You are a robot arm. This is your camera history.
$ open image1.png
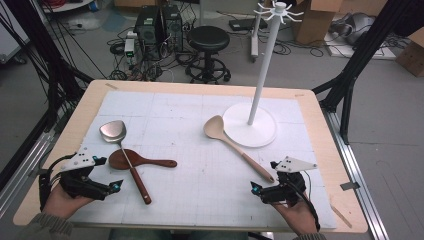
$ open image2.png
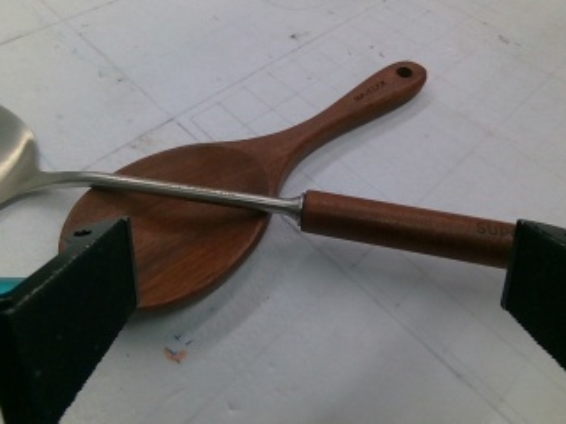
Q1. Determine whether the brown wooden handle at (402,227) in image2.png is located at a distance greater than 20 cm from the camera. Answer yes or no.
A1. No.

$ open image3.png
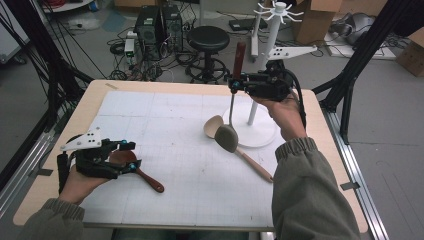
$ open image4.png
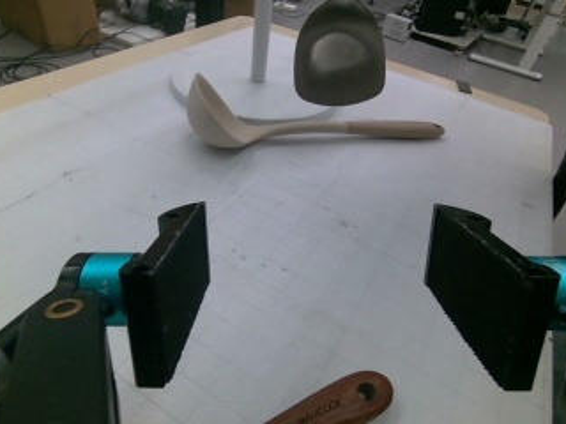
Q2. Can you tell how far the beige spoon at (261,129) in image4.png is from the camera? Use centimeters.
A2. 39.0

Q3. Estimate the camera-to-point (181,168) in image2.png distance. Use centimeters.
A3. 17.9

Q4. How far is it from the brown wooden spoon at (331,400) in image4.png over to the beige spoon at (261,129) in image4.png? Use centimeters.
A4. 26.8

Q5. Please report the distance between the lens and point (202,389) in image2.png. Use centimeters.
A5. 13.9

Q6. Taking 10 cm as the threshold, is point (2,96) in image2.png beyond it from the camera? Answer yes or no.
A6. Yes.

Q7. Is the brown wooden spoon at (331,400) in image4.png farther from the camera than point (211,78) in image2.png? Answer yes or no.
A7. No.

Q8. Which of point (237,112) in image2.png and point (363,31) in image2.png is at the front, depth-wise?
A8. point (237,112) in image2.png

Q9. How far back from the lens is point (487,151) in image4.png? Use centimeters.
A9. 44.8

